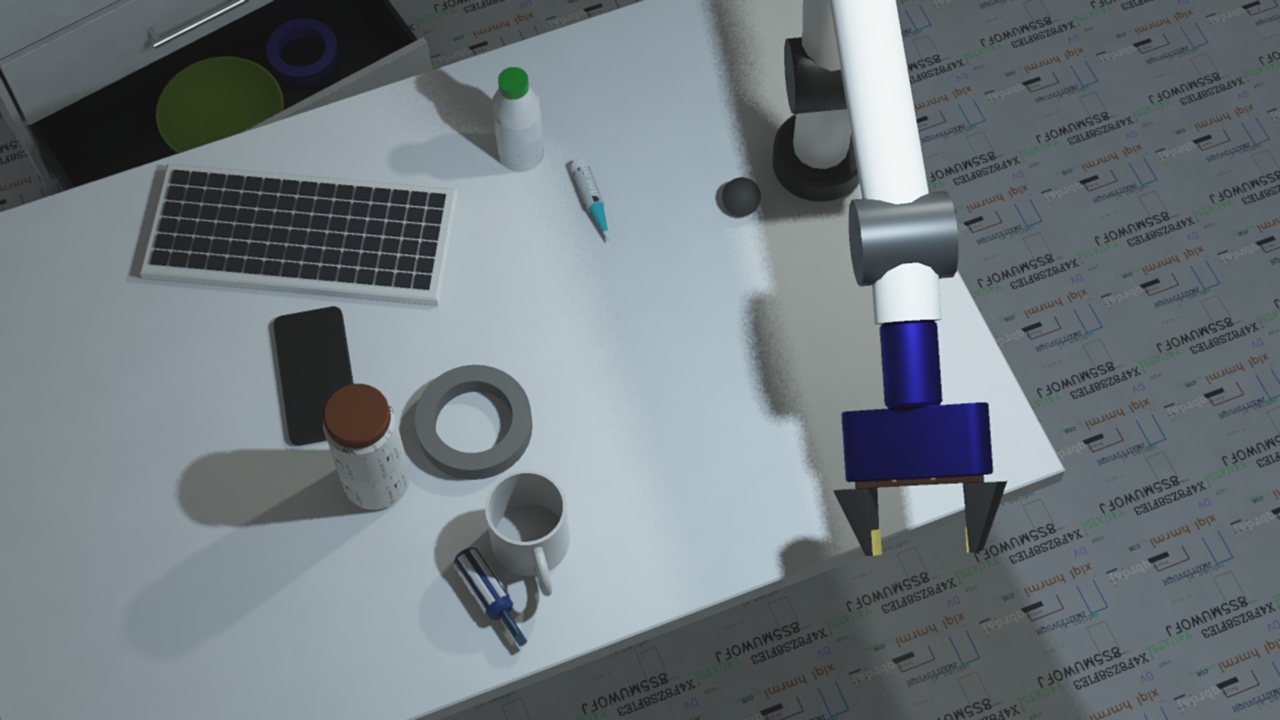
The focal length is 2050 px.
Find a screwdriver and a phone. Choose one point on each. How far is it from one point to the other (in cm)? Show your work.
Screwdriver: at (487, 589), depth ≈ 187.9 cm
Phone: at (311, 368), depth ≈ 200.4 cm
Offset in the image plane ≈ 27.1 cm
Depth offset = 200.4 - 187.9 = 12.5 cm
Distance = √(offset in the image plane² + depth offset²) = √(27.1² + 12.5²) = 29.8 cm
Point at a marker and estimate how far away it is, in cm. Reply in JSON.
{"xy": [590, 193], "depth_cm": 207.9}
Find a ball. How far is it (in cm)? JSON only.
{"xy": [741, 196], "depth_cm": 205.4}
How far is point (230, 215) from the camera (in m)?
2.073
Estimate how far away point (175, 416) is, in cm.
199.1
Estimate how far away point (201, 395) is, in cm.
200.1
